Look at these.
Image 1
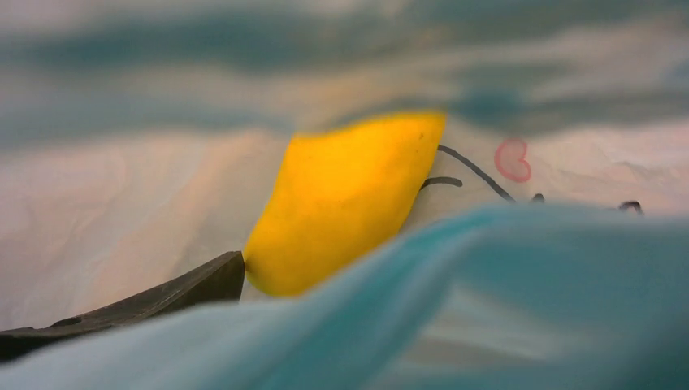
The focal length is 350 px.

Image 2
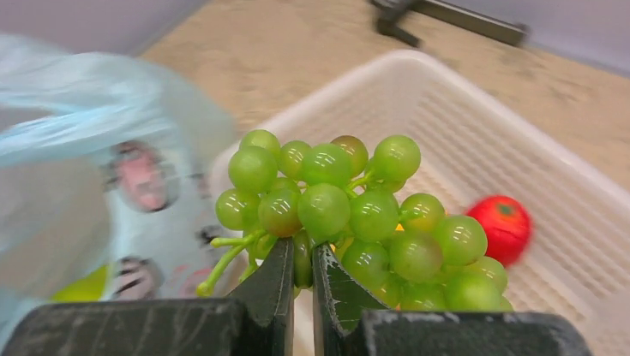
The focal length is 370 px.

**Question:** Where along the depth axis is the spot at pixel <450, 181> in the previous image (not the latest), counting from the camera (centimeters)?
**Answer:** Close to 18 cm.

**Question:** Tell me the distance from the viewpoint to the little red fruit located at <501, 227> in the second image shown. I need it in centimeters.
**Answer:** Roughly 32 cm.

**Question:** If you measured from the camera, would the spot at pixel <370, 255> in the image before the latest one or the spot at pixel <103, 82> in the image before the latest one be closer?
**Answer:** That's the spot at pixel <370, 255> in the image before the latest one.

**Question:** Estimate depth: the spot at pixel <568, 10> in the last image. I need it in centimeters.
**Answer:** Approximately 50 cm.

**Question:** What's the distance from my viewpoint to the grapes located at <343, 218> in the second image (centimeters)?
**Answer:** It's roughly 12 cm from the lens.

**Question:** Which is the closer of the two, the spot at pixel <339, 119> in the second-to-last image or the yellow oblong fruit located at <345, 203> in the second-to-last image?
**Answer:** The yellow oblong fruit located at <345, 203> in the second-to-last image is nearer.

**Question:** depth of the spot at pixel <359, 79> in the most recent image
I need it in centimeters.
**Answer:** Close to 38 cm.

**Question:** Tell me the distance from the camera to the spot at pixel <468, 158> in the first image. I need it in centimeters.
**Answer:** Looks like 18 cm.

